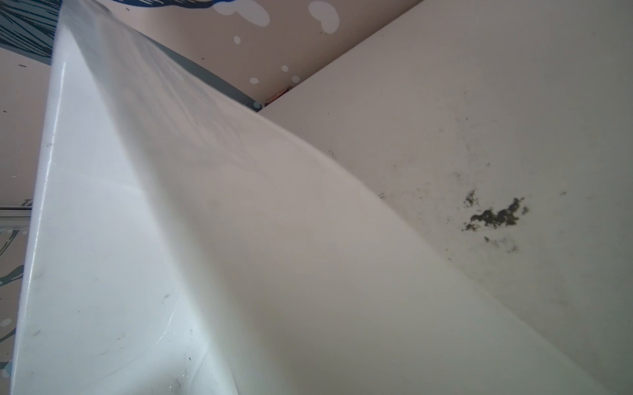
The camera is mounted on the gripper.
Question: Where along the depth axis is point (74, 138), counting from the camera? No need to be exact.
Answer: About 0.12 m

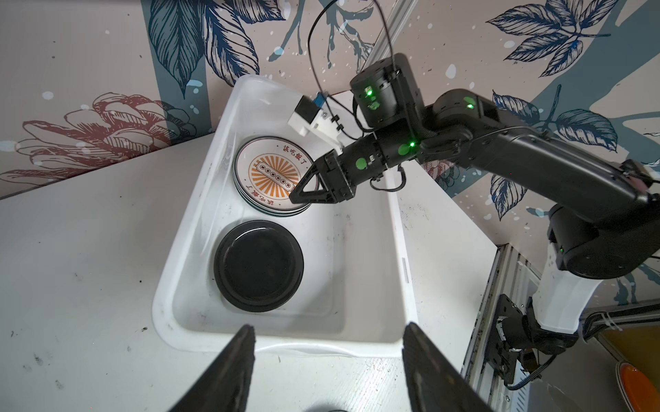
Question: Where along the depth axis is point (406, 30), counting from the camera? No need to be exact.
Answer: About 0.70 m

